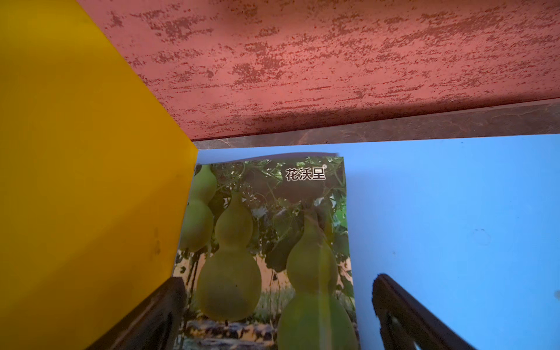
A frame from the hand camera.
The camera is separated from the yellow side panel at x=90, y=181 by 3 inches.
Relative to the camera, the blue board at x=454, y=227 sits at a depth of 5 inches.
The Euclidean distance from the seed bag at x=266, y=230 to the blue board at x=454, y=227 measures 4 inches.
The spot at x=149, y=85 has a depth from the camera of 10 inches.
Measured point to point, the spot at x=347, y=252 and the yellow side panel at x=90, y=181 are 5 inches apart.
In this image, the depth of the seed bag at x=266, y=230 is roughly 5 inches.
